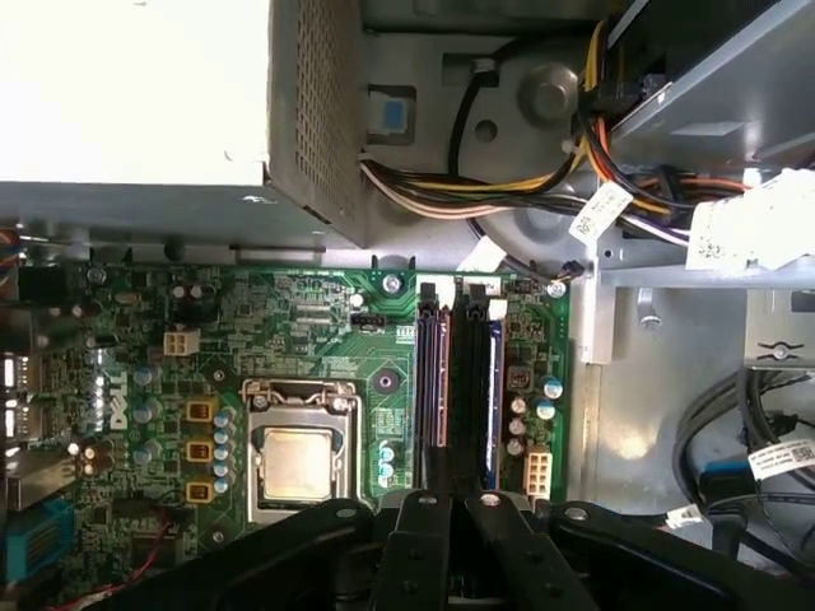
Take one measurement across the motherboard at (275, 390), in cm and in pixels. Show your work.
True span: about 25.0 cm
Opposite edges: (20, 444), (567, 330)
Span in the image = sqrt((567 - 20)^2 + (444 - 330)^2) = 559 px
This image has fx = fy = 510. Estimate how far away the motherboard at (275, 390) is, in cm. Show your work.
Distance = focal length * true span / span in the image = 510 * 25.0 / 559 = 22.8 cm
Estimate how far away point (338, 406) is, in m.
0.225
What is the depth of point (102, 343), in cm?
22.1
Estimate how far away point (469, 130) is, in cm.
22.8
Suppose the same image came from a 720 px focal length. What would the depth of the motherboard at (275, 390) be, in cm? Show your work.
Distance = focal length * true span / span in the image = 720 * 25.0 / 559 = 32.2 cm
